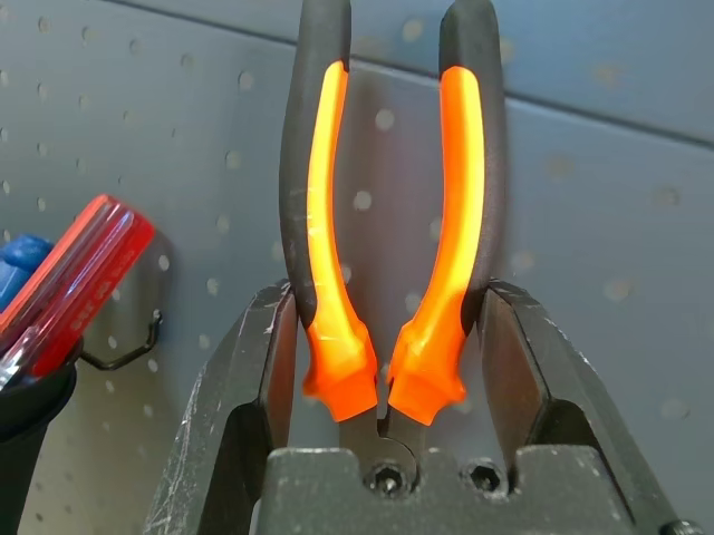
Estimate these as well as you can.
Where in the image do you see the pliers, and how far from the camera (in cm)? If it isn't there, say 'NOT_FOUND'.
(454, 212), 12.4 centimeters
